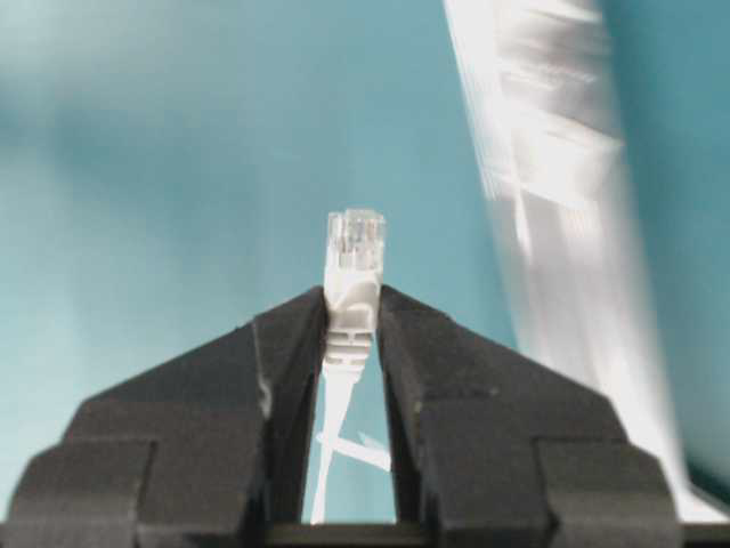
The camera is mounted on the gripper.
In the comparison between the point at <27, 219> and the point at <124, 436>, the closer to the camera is the point at <124, 436>.
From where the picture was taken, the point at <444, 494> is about 2.7 inches away.
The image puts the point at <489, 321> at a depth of 8.8 inches.
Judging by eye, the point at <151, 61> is 9.4 inches from the camera.
